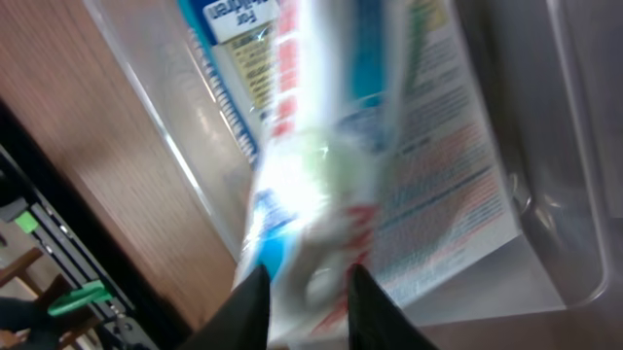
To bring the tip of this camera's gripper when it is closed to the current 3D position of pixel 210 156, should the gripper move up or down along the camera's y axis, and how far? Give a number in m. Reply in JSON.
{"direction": "up", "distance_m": 0.048}

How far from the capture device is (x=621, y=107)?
0.15m

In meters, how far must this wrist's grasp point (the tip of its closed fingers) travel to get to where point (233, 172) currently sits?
0.15

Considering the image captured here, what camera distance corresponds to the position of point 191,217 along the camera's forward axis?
10.10 inches

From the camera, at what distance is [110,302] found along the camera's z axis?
30.2cm

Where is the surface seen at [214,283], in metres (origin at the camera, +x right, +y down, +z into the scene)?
(-0.084, 0.098, 0.280)

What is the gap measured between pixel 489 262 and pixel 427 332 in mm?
76

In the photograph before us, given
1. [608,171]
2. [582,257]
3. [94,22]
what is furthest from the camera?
[94,22]

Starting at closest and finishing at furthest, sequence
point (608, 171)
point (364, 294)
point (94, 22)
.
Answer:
point (364, 294)
point (608, 171)
point (94, 22)

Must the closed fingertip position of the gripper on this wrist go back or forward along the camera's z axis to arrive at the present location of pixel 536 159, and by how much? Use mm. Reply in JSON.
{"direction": "forward", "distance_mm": 77}

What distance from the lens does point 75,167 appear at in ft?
0.89

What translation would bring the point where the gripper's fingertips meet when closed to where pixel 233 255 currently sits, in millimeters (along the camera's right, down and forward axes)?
(-62, 32, 165)

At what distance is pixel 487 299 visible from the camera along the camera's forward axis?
0.678ft

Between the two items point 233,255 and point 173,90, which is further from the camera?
point 233,255

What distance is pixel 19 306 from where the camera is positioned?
1079mm

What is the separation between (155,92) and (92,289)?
0.20 m

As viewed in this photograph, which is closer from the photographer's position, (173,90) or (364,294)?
(364,294)

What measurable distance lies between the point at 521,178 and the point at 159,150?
243 millimetres

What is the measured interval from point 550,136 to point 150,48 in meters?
0.24

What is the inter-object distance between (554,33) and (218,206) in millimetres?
229

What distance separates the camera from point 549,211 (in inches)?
7.09

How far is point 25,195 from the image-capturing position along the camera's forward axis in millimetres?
272

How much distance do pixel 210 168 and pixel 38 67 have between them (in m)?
0.15

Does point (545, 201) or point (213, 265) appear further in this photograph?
point (213, 265)

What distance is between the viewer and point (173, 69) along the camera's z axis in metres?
0.21

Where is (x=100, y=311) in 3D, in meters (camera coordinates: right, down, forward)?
(-0.208, 0.138, 0.313)

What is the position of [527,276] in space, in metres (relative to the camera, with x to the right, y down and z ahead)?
(0.138, 0.065, 0.198)
